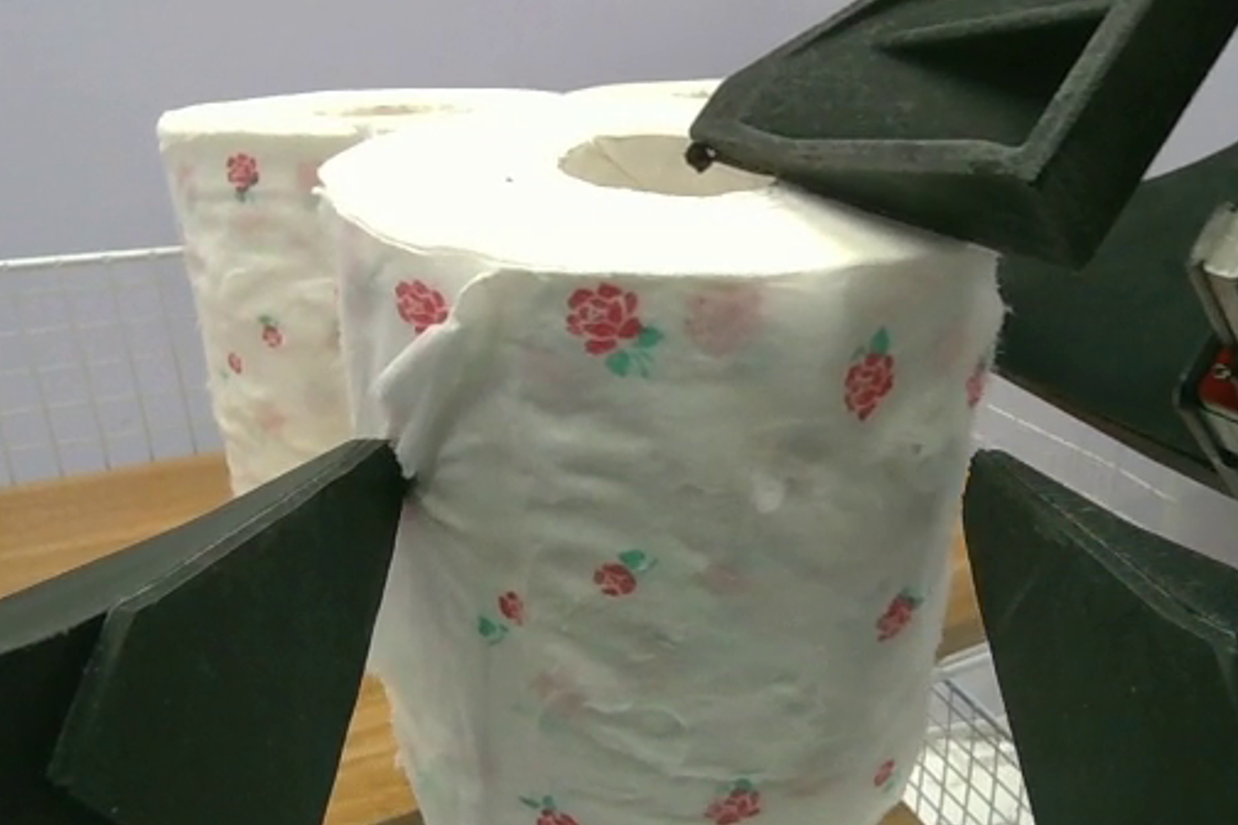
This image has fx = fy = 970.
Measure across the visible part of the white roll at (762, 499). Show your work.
Real size: about 8.4 cm
Edge pixels: (402, 538), (961, 478)
Size in the image = sqrt((961 - 402)^2 + (538 - 478)^2) = 562 px
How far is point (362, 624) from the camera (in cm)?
13.1
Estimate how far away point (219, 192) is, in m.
0.226
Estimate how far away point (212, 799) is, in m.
0.093
